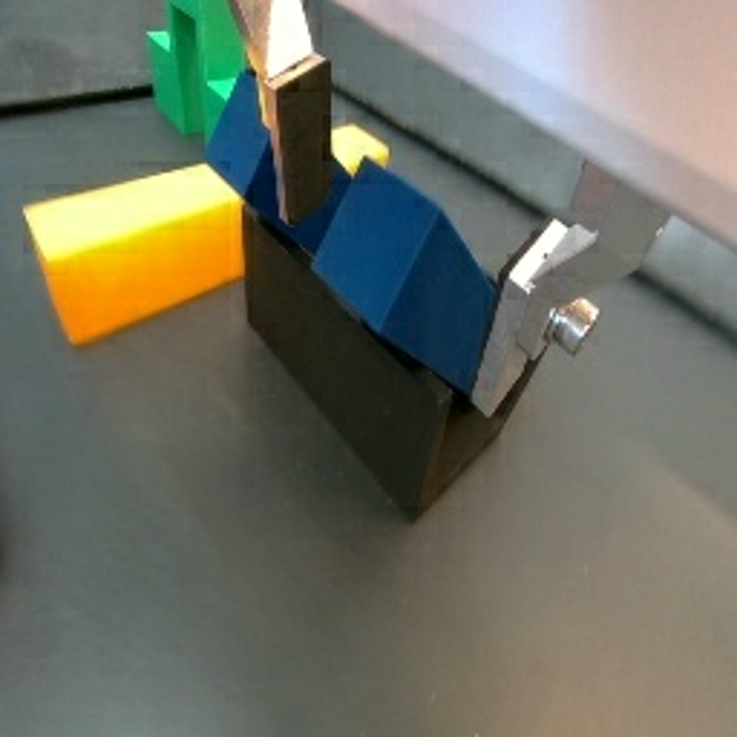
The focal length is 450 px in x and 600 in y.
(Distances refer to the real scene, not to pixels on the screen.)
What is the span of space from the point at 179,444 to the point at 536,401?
16.6 centimetres

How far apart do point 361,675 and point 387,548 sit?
3.6 cm

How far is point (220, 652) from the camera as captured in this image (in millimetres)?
138

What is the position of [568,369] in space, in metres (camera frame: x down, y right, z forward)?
(-0.001, 0.111, 0.239)

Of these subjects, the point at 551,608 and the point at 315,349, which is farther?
the point at 315,349

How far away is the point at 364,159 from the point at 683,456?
0.185 metres

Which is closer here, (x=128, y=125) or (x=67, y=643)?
(x=67, y=643)

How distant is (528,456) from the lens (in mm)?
201

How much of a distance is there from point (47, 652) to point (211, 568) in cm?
4.9

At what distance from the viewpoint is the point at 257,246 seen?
0.202 m

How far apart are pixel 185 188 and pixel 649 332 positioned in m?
0.272

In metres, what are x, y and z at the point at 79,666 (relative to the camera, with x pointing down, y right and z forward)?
(0.065, -0.083, 0.131)

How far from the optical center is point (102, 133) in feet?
1.157

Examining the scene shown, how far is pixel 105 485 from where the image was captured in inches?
6.61

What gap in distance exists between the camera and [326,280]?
5.49 inches

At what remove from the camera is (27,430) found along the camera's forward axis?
17.9 cm

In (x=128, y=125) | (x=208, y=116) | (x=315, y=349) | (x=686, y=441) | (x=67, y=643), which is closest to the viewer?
(x=67, y=643)

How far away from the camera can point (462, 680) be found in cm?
14.1

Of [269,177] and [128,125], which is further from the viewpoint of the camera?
[128,125]

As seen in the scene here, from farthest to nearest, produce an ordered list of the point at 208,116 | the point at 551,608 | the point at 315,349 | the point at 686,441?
the point at 208,116 → the point at 686,441 → the point at 315,349 → the point at 551,608

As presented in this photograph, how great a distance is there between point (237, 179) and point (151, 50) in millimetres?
285

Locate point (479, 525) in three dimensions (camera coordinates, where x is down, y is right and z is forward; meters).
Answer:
(0.045, 0.047, 0.176)

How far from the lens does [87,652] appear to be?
13.4cm
